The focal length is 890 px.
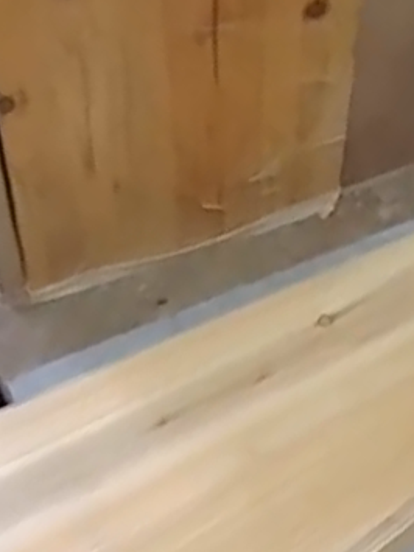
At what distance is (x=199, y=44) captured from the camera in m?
0.635

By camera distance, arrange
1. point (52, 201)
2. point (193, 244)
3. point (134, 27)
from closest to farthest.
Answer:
point (134, 27) < point (52, 201) < point (193, 244)

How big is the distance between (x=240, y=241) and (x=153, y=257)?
0.079 meters

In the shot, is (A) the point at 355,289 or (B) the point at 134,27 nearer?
(B) the point at 134,27

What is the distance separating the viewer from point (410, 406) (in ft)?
2.072

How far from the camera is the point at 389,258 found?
2.432 feet

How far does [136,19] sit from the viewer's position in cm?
60.1

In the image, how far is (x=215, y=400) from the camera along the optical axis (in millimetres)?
638

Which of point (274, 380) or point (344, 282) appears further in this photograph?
point (344, 282)

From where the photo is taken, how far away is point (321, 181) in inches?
31.19

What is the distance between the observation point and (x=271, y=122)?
28.01 inches

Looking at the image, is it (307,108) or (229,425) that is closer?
(229,425)

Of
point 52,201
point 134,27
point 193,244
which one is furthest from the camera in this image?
point 193,244

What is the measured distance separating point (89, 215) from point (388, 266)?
0.804ft

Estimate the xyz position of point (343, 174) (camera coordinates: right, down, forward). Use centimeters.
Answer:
(12.7, -9.4, 82.1)

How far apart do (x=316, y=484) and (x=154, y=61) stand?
30.9 centimetres

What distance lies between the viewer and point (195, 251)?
0.776 meters

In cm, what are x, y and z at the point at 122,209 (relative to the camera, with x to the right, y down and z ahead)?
(-6.6, -5.4, 72.0)

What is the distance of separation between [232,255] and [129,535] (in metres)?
0.280

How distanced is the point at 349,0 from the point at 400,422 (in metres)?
0.319

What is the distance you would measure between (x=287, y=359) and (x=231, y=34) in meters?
0.241

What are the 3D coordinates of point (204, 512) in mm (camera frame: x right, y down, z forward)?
(0, 147, 581)

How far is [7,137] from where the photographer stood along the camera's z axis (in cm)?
62.9
